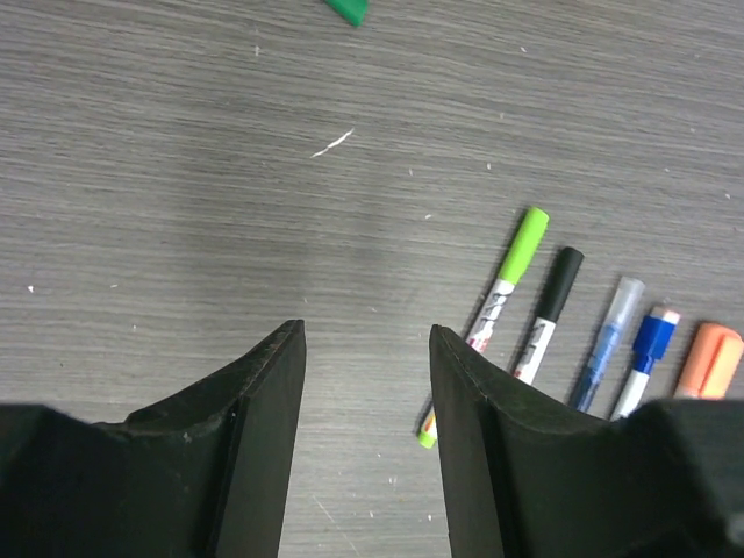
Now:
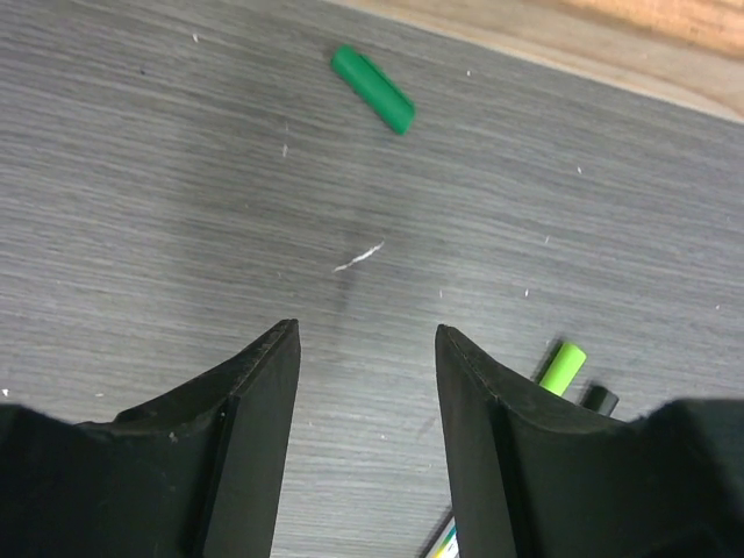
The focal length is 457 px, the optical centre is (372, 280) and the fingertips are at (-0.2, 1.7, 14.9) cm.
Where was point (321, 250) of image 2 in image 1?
[298, 139]
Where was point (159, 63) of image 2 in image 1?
out of view
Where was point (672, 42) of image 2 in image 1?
out of view
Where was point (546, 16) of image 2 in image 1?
out of view
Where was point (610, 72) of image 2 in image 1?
out of view
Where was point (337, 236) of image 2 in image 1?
[312, 125]
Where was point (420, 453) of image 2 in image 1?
[409, 324]
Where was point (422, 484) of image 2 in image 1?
[414, 352]
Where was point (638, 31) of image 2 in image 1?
out of view
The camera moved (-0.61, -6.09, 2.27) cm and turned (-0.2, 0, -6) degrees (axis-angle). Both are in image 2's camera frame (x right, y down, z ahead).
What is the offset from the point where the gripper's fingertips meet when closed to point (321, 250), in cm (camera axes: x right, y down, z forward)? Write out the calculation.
Same point in image 1: (298, 139)
Lens distortion: small
With the camera's turn undone = (298, 139) rotated by (0.2, 0, 6) degrees = (313, 130)
Parallax in y = 130 - 250 = -120 px
Pixels from centre = 130 - 280 = -150 px
Depth = (focal length · move down - pixels from centre · move ahead) / parallax = (457 · (-6.09) - (-150) · 2.27) / (-120) = (-2783.13 - (-340.5)) / (-120) = -2442.63 / (-120) = 20.4 cm
Right of the camera = (x - centre x) · depth / focal length = (321 - 372) · 20.4 / 457 = -2.3 cm
Down from the camera = (y - centre y) · depth / focal length = (250 - 280) · 20.4 / 457 = -1.3 cm
Offset = (right, down, depth) - fingertips = (-2.3, -1.3, 20.4) - (-0.2, 1.7, 14.9) = (-2.1, -3.0, 5.5) cm
Between the fingers? no
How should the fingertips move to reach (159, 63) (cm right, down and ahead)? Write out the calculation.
Same point in image 1: out of view, so can't triangulate
Estimated depth ≈ 18.2 cm
Right of the camera ≈ -8.6 cm
Down from the camera ≈ -8.8 cm
Offset = (right, down, depth) - fingertips = (-8.6, -8.8, 18.2) - (-0.2, 1.7, 14.9) = (-8.4, -10.5, 3.3) cm
Between the fingers? no
